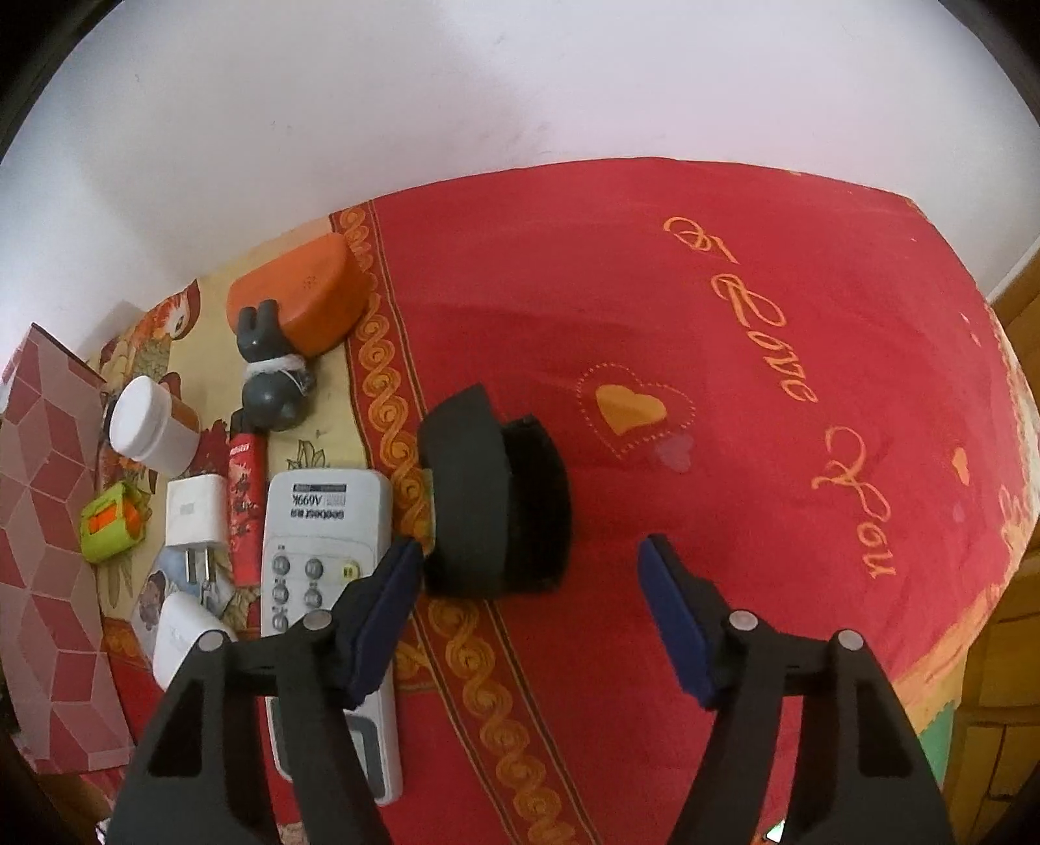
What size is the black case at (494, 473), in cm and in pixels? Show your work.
Actual size: about 5.6 cm
Edges: (491, 403), (501, 596)
Size in pixels = sqrt((501 - 491)^2 + (596 - 403)^2) = 193 px
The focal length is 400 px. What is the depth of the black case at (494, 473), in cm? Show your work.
Distance = focal length * actual size / size in pixels = 400 * 5.6 / 193 = 11.6 cm
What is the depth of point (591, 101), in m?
0.19
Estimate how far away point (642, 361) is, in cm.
17.3
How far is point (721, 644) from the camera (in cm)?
6.5
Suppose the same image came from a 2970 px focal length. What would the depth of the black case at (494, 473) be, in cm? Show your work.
Distance = focal length * actual size / size in pixels = 2970 * 5.6 / 193 = 86.2 cm
